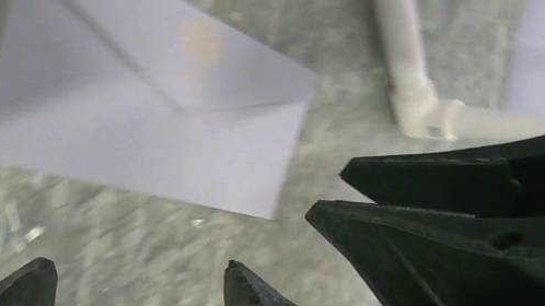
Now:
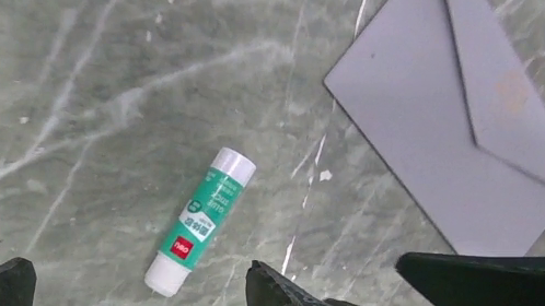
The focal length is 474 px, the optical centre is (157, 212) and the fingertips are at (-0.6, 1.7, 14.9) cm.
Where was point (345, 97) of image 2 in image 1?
[10, 155]
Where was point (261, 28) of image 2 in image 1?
out of view
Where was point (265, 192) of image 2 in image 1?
out of view
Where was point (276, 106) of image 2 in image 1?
out of view
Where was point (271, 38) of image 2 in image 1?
out of view
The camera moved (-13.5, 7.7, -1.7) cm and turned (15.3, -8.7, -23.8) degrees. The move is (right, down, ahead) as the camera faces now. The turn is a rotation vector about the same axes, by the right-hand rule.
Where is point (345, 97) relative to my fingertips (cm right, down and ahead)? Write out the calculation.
In image 1: (10, 155)
Lens distortion: small
Corrected for the turn = (10, 155) rotated by (-15.3, 8.7, 23.8) degrees = (94, 241)
Shift in x = 94 - 345 = -251 px
Pixels from centre = 94 - 157 = -63 px
Depth = (focal length * move right - pixels from centre * move ahead) / shift = (474 * (-13.5) - (-63) * (-1.7)) / (-251) = (-6399 - 107.1) / (-251) = -6506.1 / (-251) = 25.9 cm
Right of the camera = (x - centre x) * depth / focal length = (345 - 157) * 25.9 / 474 = 10.3 cm
Down from the camera = (y - centre y) * depth / focal length = (97 - 212) * 25.9 / 474 = -6.3 cm
From the fingertips = (right, down, depth) - fingertips = (10.3, -6.3, 25.9) - (-0.6, 1.7, 14.9) = (10.9, -8.0, 11.0) cm
Would closing now pinch that exact spot? no
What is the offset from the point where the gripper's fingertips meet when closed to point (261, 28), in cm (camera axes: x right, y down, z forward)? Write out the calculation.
In image 1: out of view, so can't triangulate
Depth ≈ 23.1 cm
Right of the camera = (x - centre x) * depth / focal length = (261 - 157) * 23.1 / 474 = 5.1 cm
Down from the camera = (y - centre y) * depth / focal length = (28 - 212) * 23.1 / 474 = -9.0 cm
From the fingertips = (right, down, depth) - fingertips = (5.1, -9.0, 23.1) - (-0.6, 1.7, 14.9) = (5.7, -10.7, 8.2) cm
Would closing now pinch that exact spot? no
